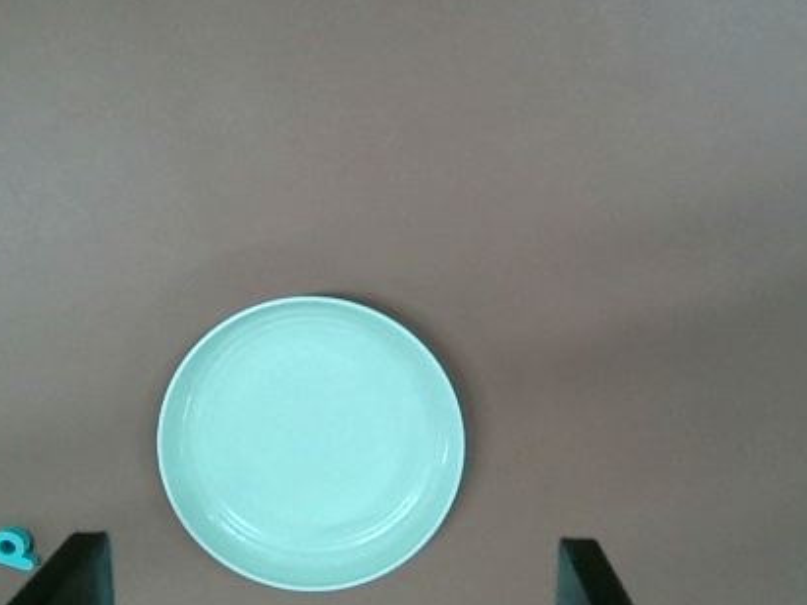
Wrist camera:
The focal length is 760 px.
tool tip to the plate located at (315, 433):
13.9 inches
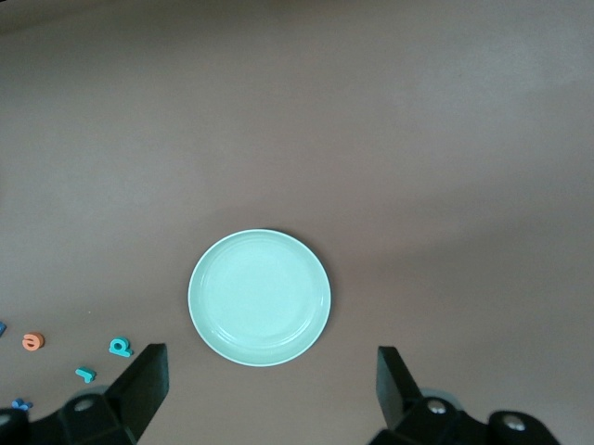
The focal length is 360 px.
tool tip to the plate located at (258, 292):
14.3 inches
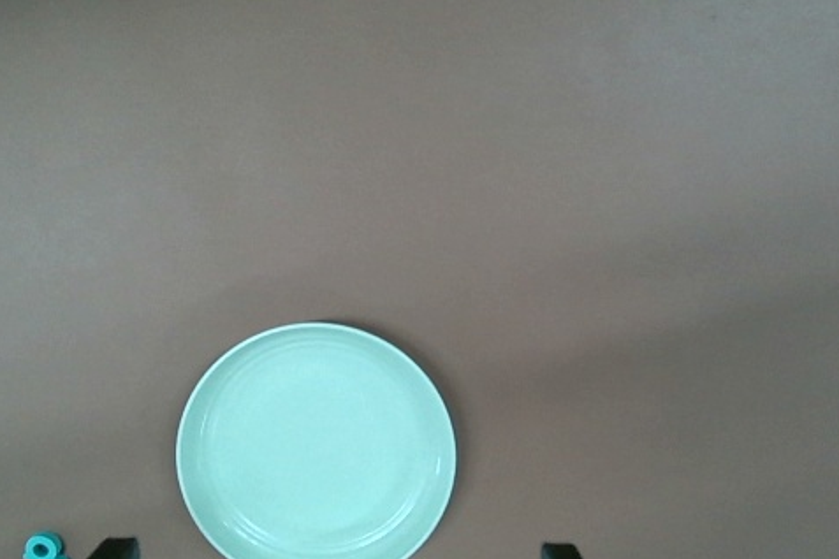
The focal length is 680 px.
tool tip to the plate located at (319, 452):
13.6 inches
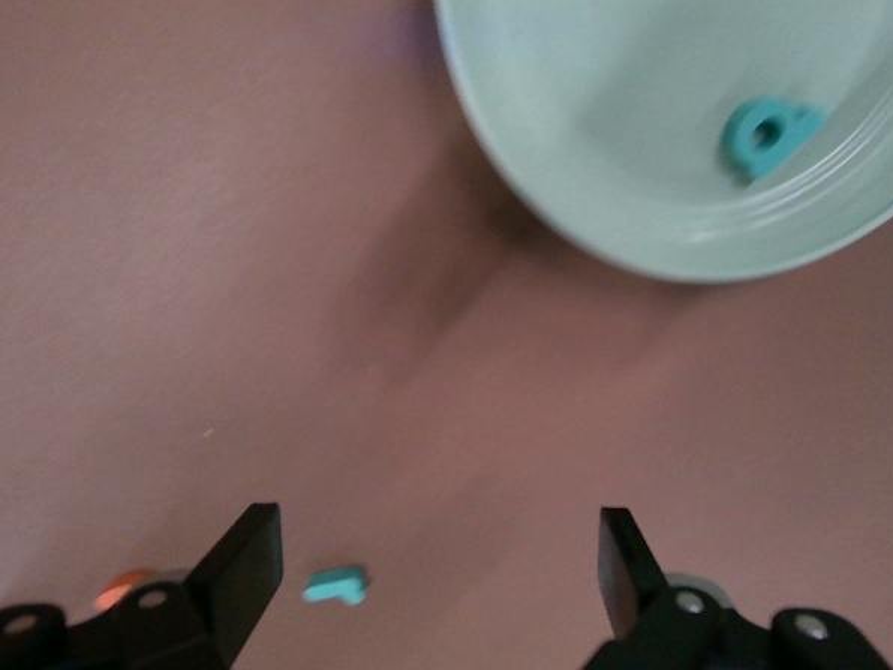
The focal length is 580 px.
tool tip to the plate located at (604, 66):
6.2 inches
